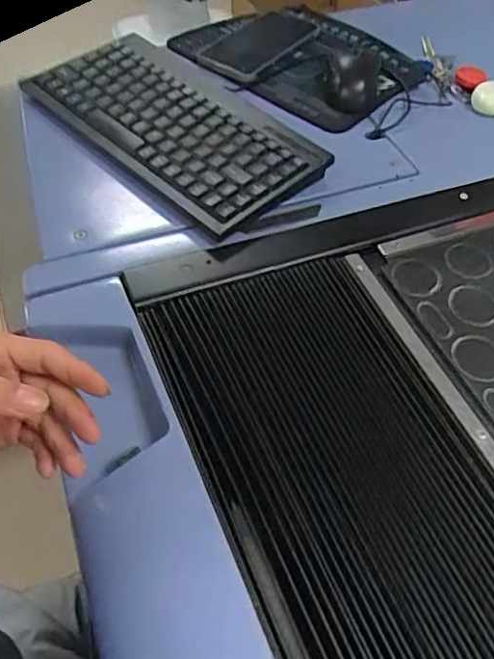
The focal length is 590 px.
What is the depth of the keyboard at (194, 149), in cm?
56.2
